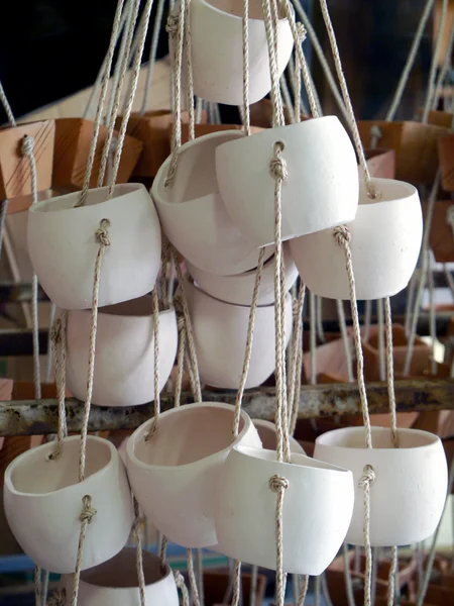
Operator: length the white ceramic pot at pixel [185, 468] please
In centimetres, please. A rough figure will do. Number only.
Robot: 11
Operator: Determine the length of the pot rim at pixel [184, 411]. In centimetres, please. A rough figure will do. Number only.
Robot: 10
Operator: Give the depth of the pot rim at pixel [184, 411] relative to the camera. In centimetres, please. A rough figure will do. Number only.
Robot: 100
